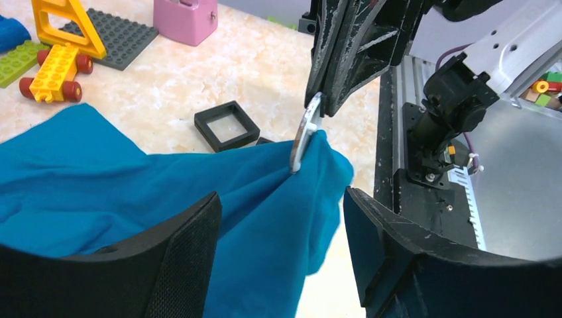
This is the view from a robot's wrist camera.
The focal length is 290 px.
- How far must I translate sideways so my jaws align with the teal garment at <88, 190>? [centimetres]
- For the teal garment at <88, 190>: 20.9 cm to the left.
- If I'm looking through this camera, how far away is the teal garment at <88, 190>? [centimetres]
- Close to 30.0 cm.
